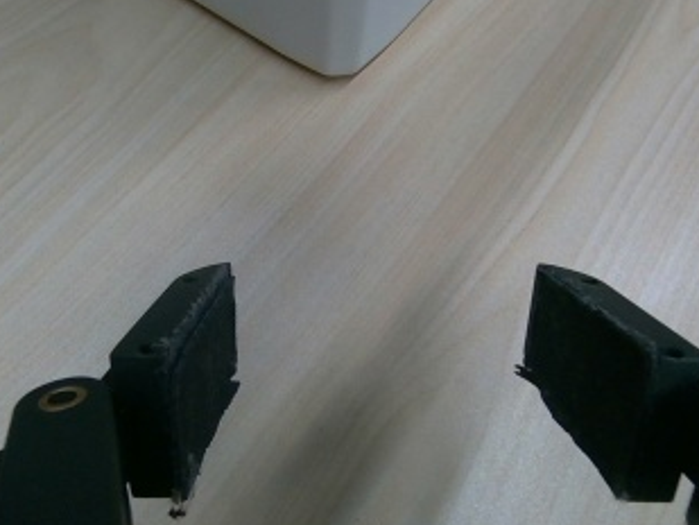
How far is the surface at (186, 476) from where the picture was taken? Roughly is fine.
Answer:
Approximately 0.07 meters.
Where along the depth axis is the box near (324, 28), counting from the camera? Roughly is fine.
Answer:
0.16 meters from the camera.
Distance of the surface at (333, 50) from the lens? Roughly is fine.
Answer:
Its depth is about 0.16 meters.
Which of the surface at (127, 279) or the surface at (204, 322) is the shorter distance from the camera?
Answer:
The surface at (204, 322) is closest.
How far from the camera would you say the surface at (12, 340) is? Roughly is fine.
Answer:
It's about 0.14 meters away.
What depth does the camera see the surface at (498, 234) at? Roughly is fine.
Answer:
Maybe 0.16 meters.
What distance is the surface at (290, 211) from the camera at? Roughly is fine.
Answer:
0.16 meters from the camera.
